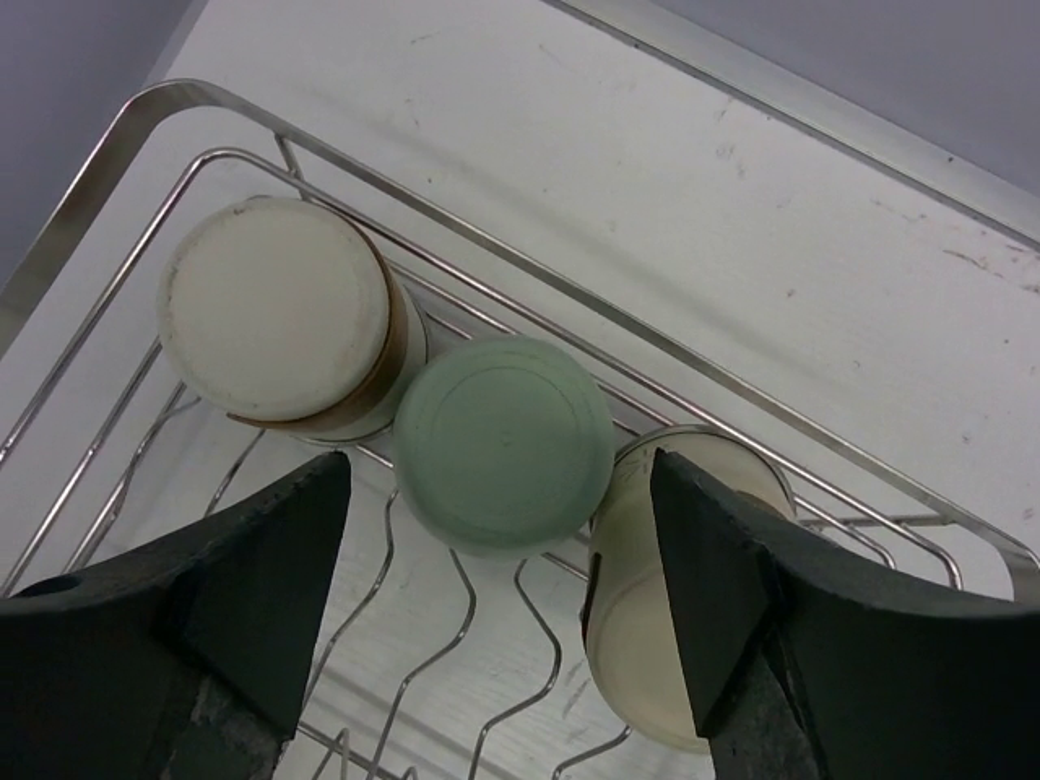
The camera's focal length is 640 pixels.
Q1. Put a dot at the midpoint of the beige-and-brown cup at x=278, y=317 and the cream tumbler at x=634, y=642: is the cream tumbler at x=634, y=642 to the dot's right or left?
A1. right

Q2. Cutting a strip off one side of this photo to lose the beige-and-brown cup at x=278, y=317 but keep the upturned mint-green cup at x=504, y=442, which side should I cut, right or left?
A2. left

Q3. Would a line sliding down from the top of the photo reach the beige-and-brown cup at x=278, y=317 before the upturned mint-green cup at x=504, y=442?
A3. yes

